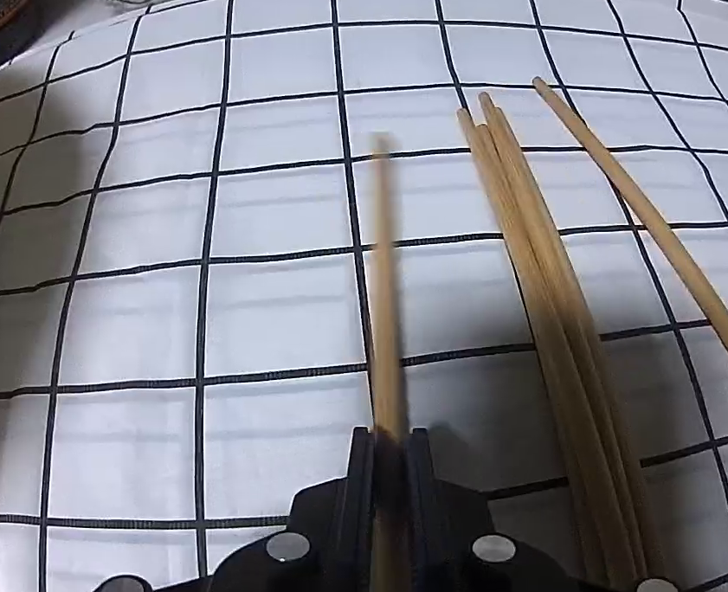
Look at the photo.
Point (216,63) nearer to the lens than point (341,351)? No
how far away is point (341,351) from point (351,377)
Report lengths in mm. 8
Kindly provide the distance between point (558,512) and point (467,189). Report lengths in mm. 108
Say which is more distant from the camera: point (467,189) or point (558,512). point (467,189)
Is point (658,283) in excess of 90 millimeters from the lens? Yes
